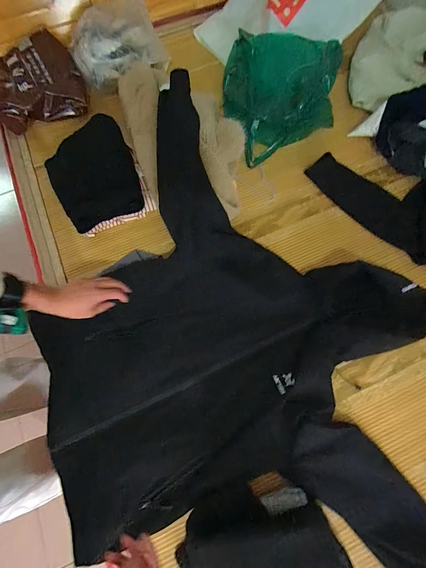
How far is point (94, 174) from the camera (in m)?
0.751
